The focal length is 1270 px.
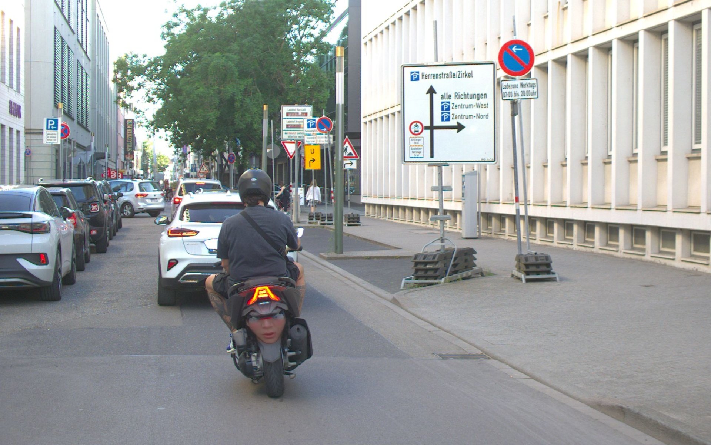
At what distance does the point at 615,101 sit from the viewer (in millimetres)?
23791

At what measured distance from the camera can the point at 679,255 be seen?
20.7 m

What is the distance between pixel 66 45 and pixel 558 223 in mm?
43179

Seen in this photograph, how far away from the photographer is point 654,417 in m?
8.51

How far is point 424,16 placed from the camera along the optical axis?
41689 millimetres

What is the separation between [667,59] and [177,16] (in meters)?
53.3

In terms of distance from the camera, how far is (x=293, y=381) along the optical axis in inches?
359

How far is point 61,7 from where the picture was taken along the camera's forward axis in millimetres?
64874

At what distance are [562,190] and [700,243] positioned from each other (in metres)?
6.55

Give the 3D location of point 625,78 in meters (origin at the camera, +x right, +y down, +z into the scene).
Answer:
(4.84, -2.46, 22.59)

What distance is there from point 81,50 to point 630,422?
235 feet

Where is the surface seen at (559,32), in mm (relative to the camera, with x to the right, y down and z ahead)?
(4354, -3871, 26724)

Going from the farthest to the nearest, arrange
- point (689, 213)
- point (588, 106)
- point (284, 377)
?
point (588, 106) > point (689, 213) > point (284, 377)

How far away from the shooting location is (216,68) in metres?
64.0

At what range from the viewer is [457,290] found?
59.9ft

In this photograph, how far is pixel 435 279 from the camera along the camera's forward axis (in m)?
19.6

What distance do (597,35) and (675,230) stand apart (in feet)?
17.4

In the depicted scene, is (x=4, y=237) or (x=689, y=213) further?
(x=689, y=213)

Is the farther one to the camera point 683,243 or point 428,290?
point 683,243

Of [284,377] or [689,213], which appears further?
[689,213]

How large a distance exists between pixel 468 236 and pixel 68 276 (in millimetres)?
16547

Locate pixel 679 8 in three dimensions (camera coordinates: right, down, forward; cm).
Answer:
(517, -329, 2007)

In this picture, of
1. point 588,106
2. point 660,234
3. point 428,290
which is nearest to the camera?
point 428,290
